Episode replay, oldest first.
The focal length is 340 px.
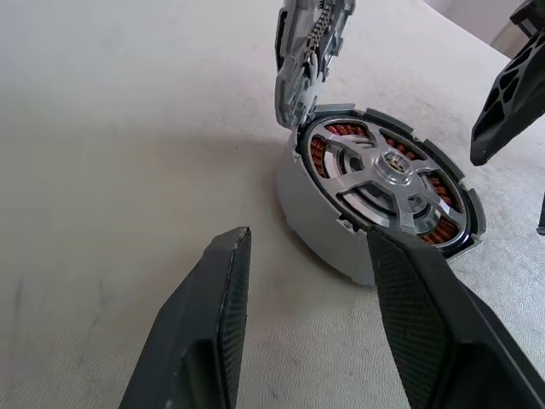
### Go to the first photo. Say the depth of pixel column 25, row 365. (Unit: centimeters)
8.4 cm.

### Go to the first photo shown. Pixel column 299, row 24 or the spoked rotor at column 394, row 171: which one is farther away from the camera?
The spoked rotor at column 394, row 171.

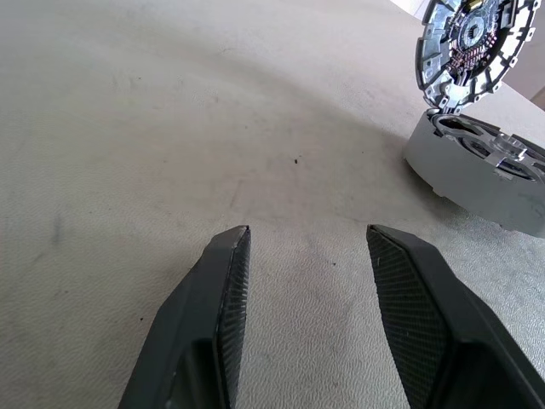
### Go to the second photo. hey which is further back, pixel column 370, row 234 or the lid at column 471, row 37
The lid at column 471, row 37.

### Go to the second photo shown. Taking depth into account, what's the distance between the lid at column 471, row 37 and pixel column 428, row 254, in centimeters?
15.0 cm.

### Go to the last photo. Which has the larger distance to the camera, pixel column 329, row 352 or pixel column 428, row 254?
Pixel column 329, row 352.

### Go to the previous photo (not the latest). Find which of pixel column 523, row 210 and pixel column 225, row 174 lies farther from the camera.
Pixel column 523, row 210.

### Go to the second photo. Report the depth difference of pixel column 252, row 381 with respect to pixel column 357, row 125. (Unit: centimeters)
-12.5 cm.

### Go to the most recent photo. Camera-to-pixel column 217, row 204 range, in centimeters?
12.5 cm.

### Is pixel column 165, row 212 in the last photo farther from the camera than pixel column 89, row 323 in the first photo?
Yes.

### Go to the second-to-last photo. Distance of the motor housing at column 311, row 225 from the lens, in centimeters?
13.0 cm.

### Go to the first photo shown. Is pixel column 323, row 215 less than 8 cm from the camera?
No.

